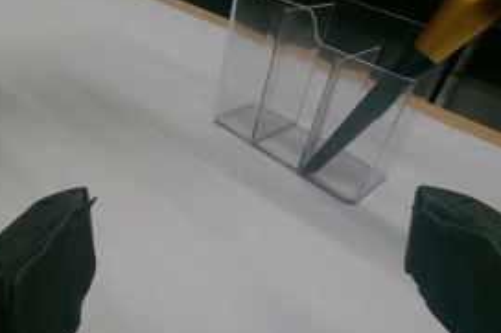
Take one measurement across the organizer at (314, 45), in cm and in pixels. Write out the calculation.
Real size ≈ 12.0 cm
Edge pixels: (290, 167), (348, 0)
Size in the image = sqrt((348 - 290)^2 + (167 - 0)^2) = 177 px
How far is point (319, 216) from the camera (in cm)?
24.4
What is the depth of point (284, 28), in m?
0.239
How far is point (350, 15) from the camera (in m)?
0.270
